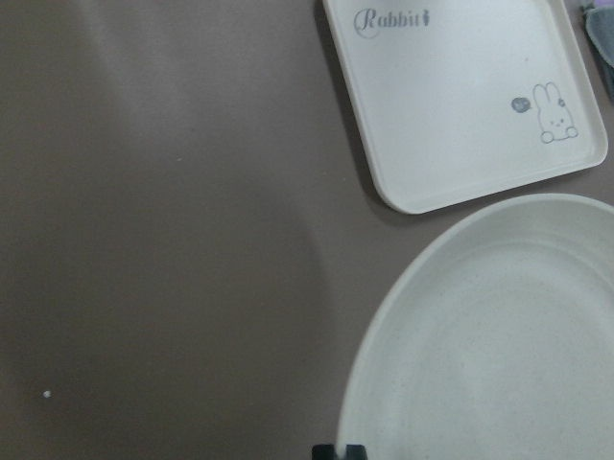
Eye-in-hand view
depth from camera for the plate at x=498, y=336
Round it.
Close to 19 cm.

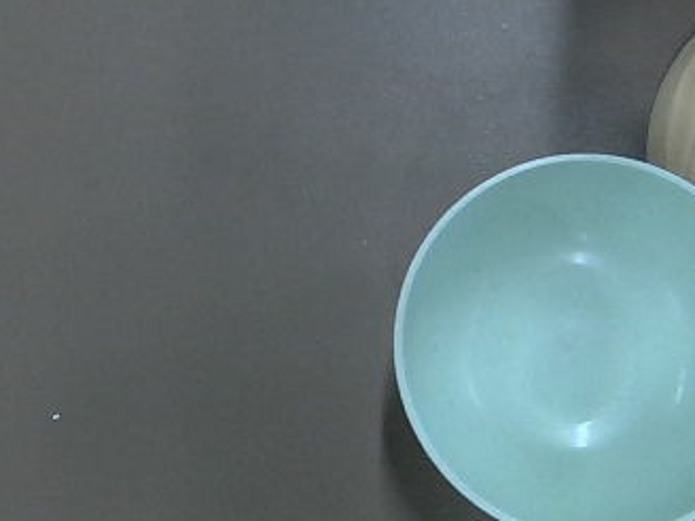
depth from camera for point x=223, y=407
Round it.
Close to 39 cm.

